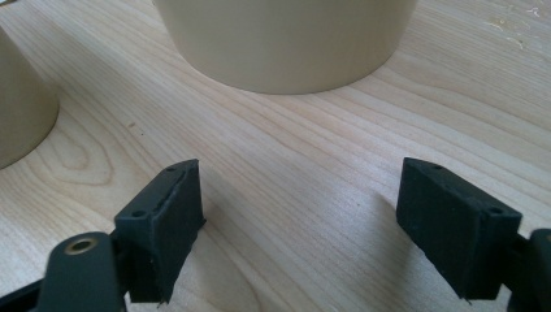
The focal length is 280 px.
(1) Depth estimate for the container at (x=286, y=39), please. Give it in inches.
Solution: I'd estimate 4.2 in.
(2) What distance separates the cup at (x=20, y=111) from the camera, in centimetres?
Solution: That's 10.9 cm.
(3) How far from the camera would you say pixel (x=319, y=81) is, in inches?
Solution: Roughly 5.0 in.
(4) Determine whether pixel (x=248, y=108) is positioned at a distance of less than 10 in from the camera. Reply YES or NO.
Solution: YES
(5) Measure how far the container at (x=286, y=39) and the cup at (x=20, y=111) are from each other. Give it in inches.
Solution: Approximately 4.2 in.
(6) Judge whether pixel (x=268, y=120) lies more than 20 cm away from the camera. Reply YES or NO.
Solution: NO
